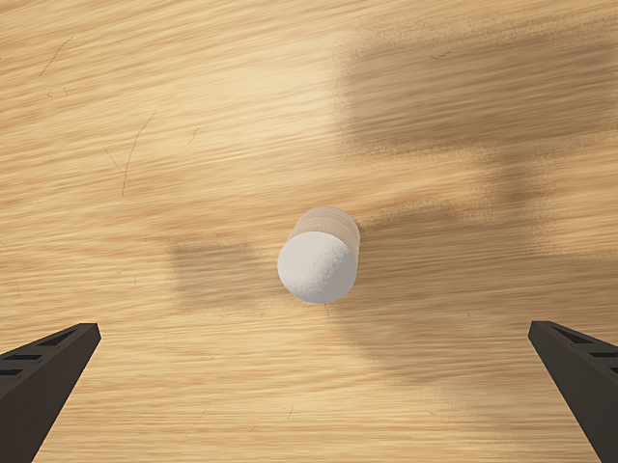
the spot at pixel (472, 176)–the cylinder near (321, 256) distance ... 6.8cm.
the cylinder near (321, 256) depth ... 13.5cm.
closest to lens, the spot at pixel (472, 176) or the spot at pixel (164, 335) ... The spot at pixel (472, 176).
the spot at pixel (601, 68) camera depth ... 12.8cm.
